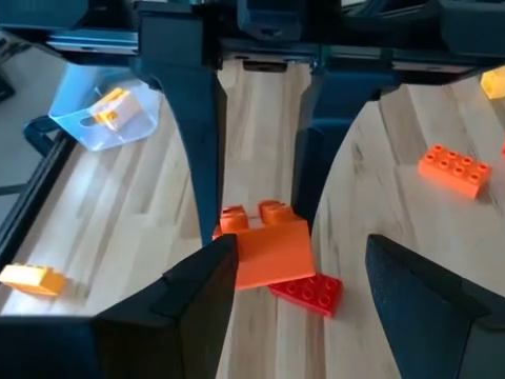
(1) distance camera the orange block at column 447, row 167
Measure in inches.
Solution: The depth of the orange block at column 447, row 167 is 14.0 in.
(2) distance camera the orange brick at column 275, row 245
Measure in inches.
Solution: The depth of the orange brick at column 275, row 245 is 5.0 in.
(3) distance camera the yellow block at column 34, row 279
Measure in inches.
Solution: The depth of the yellow block at column 34, row 279 is 15.0 in.
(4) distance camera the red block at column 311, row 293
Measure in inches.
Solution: The depth of the red block at column 311, row 293 is 12.1 in.
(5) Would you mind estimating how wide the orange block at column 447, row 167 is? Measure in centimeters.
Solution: For the orange block at column 447, row 167, the width is 3.7 cm.
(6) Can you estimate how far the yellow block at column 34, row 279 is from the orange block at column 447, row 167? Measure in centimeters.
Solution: The direct distance between the orange block at column 447, row 167 and the yellow block at column 34, row 279 works out to 47.1 cm.
